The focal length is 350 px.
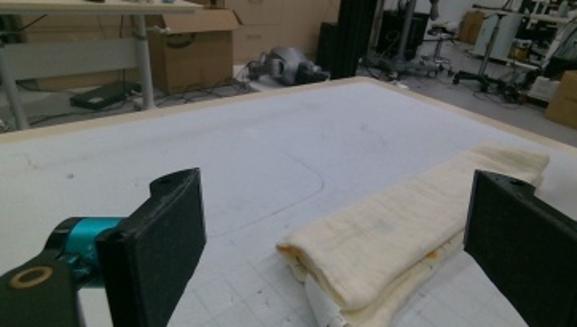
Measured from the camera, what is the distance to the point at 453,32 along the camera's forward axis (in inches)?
152.39

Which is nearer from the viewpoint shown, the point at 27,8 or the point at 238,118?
the point at 238,118

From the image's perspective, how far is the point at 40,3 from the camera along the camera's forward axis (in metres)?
1.166

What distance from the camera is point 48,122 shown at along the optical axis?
6.272 ft

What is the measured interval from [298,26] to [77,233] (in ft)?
11.255

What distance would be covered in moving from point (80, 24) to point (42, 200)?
236.2 cm

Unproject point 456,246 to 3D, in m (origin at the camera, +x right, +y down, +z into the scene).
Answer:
(0.129, 0.064, 0.258)

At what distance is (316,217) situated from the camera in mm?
282

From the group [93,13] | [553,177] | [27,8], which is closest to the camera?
[553,177]

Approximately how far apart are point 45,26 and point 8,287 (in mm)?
2624

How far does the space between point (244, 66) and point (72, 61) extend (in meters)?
1.504

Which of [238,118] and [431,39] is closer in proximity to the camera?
[238,118]

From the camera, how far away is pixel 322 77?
2.547 metres

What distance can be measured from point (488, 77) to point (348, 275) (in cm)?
371.6

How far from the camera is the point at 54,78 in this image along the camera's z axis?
2.285 m

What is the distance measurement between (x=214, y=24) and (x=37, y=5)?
1.330 metres

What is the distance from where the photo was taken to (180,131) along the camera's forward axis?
40.1cm

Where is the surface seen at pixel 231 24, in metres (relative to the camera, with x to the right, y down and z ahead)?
(-0.397, -0.980, 2.487)

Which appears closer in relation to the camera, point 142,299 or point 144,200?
point 142,299

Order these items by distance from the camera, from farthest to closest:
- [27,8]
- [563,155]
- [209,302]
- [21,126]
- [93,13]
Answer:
[21,126] → [93,13] → [27,8] → [563,155] → [209,302]

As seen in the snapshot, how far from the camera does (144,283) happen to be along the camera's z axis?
2.61 inches

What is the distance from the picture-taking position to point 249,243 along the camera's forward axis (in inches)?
9.82

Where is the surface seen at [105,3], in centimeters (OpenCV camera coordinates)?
(-67.6, -59.1, 131.8)
